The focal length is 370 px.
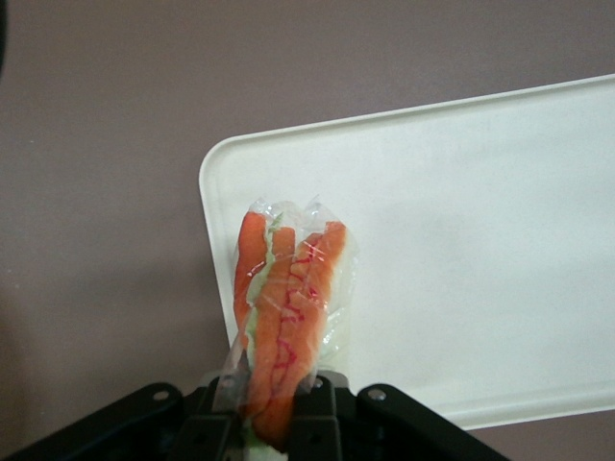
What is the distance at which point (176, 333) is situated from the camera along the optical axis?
0.317 meters

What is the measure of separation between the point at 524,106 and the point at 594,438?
0.287m

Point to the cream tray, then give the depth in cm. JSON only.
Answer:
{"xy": [480, 240], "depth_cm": 30.3}

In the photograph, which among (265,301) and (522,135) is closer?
(265,301)

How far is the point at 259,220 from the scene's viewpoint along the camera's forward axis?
177 millimetres

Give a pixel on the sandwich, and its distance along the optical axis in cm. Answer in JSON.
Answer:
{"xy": [288, 307], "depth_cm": 12.6}

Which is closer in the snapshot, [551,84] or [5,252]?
[551,84]

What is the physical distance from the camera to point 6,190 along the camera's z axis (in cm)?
30.7

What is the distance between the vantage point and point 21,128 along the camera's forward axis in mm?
302

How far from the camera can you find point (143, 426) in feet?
0.323

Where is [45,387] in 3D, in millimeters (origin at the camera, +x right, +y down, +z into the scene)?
(-231, 133, 324)

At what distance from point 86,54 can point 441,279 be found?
34.0 cm

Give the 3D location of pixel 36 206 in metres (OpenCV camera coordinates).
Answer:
(-0.228, -0.024, 0.308)

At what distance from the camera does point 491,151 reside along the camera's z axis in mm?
296

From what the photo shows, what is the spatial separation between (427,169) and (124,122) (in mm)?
247

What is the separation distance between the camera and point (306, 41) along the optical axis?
29.2 cm

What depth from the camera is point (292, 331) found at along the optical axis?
0.387 feet

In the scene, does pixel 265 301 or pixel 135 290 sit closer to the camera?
pixel 265 301

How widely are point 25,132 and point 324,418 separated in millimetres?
341
